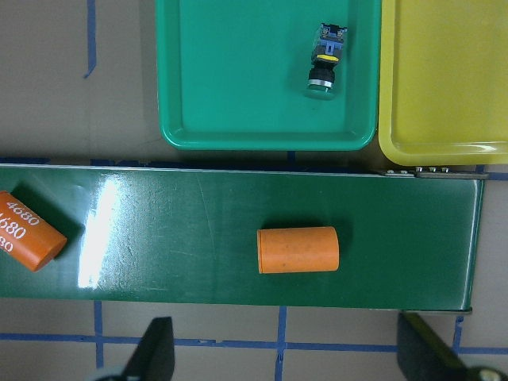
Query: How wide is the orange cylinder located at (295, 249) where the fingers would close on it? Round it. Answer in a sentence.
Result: From the image, the width of the orange cylinder located at (295, 249) is estimated at 5 cm.
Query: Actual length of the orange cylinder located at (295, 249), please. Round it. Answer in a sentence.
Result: Lengthwise, the orange cylinder located at (295, 249) comes in at around 8 cm.
